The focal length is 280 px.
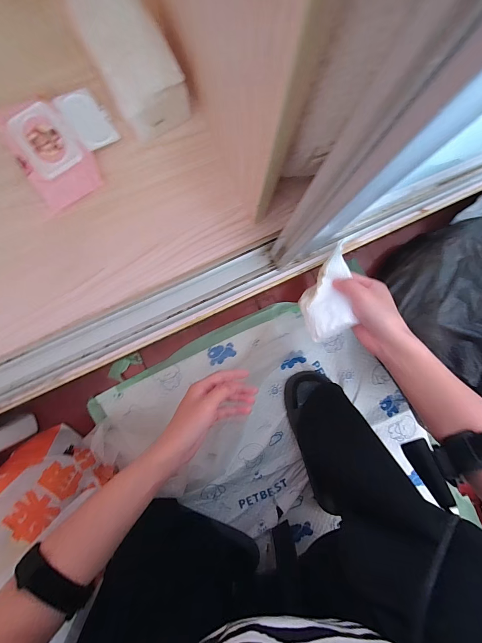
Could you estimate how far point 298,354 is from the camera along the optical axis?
1.727 feet

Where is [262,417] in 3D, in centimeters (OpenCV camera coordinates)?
(4.0, 18.0, 53.5)

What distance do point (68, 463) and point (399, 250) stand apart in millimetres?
660

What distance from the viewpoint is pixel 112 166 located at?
1.384 ft

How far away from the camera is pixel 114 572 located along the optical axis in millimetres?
488

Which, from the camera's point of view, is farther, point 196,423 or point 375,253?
point 375,253

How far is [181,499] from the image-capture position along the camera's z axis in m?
0.512

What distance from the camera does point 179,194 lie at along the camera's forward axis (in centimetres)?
43.7

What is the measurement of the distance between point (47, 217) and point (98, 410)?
0.326 m

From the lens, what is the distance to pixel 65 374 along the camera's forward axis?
0.427m

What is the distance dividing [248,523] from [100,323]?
0.449 meters

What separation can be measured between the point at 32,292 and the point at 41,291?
0.045ft

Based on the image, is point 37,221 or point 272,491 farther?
point 272,491

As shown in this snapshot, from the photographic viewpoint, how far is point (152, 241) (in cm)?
43.5

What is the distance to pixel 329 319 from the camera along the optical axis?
14.58 inches

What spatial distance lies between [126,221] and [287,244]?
0.243 meters

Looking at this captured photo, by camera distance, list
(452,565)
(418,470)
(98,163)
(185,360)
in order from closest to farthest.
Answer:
(452,565), (418,470), (98,163), (185,360)

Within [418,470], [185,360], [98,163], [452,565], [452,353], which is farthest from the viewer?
[185,360]

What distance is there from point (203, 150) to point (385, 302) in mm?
345

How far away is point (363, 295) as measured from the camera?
0.349m

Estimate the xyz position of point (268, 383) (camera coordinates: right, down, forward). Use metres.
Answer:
(0.051, 0.117, 0.538)

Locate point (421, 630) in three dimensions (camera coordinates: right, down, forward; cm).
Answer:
(11.0, 18.8, 17.4)

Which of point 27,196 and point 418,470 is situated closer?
point 418,470
